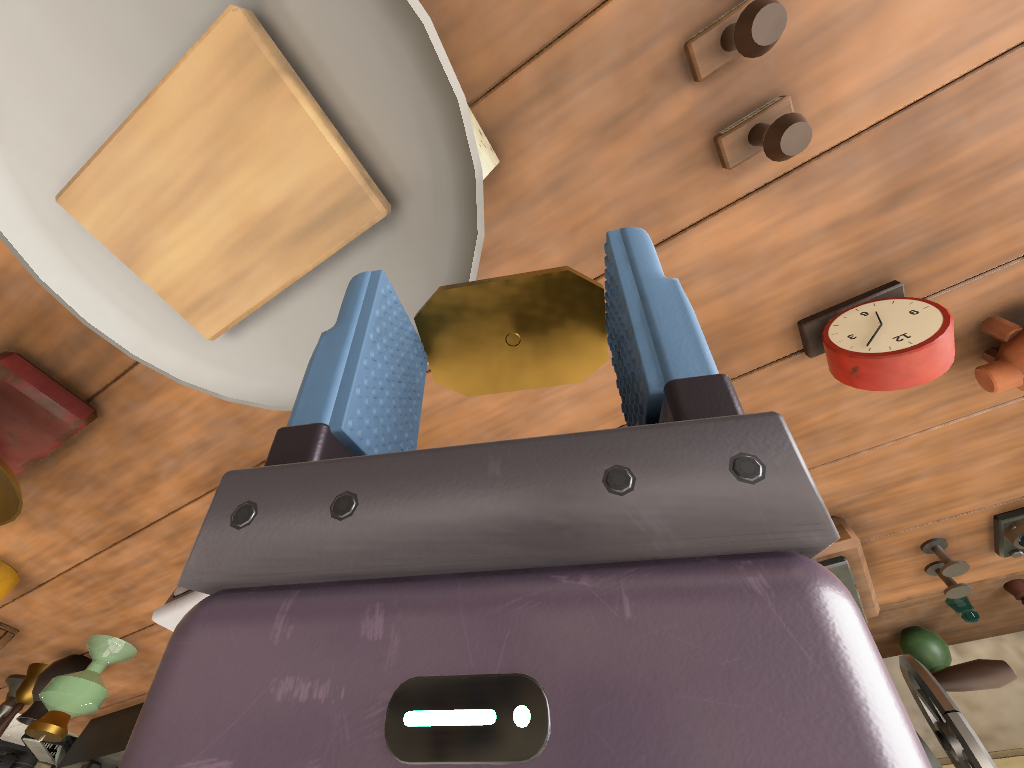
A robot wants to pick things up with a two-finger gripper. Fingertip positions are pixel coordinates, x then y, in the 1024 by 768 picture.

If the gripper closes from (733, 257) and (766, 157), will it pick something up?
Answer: No

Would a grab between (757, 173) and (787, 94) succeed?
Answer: Yes

